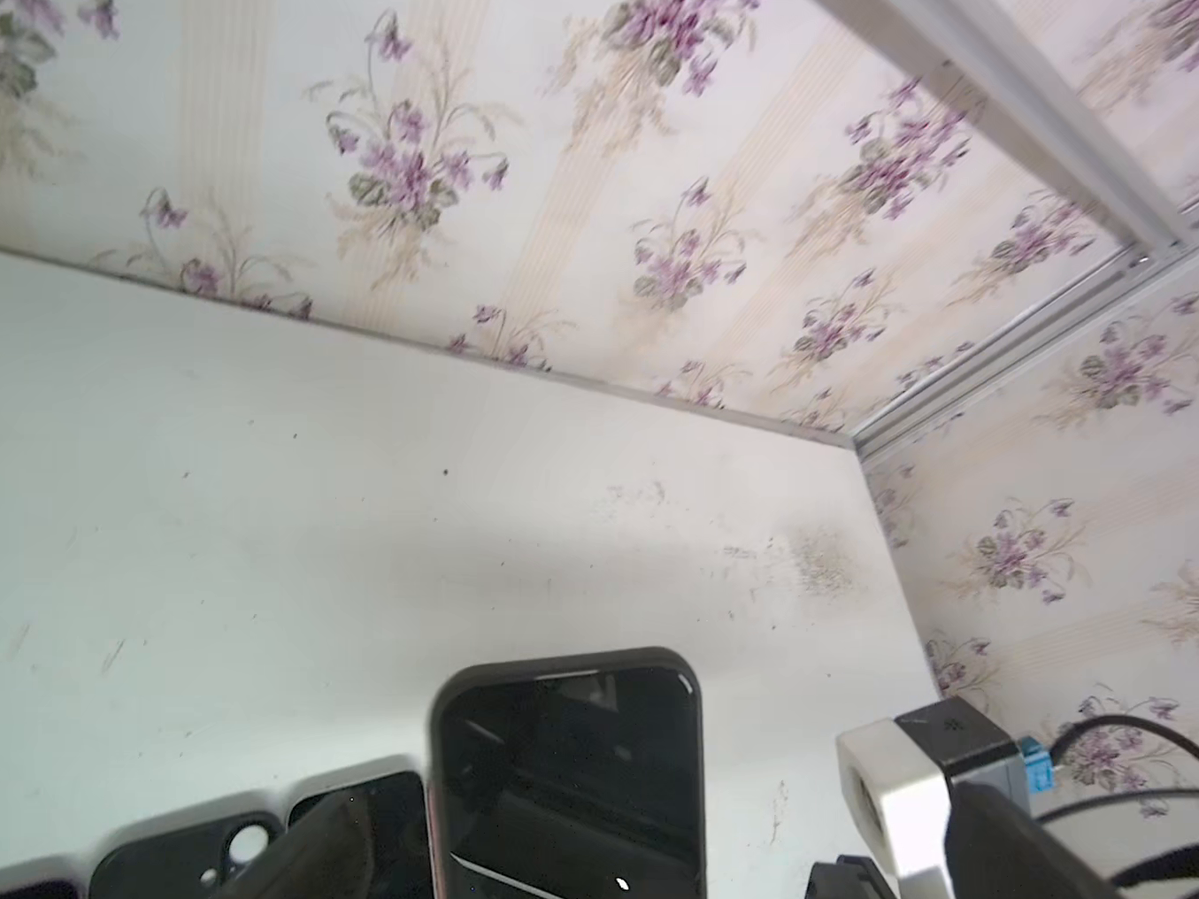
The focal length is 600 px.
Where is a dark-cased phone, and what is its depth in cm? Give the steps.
Pixel: (565, 794)
Edge pixels: (433, 841), (703, 833)
Size in the image = sqrt((703 - 433)^2 + (841 - 833)^2) = 270 px
Actual size: about 7.4 cm
Distance from the camera = focal length * actual size / size in the image = 600 * 7.4 / 270 = 16.4 cm
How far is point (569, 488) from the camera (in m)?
0.523
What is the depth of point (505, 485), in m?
0.488
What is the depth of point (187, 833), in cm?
29.3
